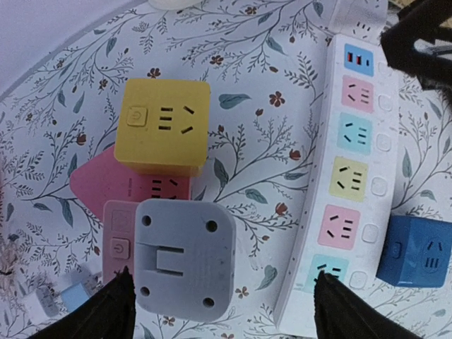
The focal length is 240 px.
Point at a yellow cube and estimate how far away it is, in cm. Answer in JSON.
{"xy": [164, 118], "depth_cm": 14.8}
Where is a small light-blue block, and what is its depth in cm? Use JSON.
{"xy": [74, 296], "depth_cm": 19.5}
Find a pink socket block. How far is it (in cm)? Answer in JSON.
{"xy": [341, 222], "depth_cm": 18.1}
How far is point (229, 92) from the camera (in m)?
0.24
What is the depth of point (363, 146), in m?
0.19
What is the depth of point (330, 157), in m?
0.19
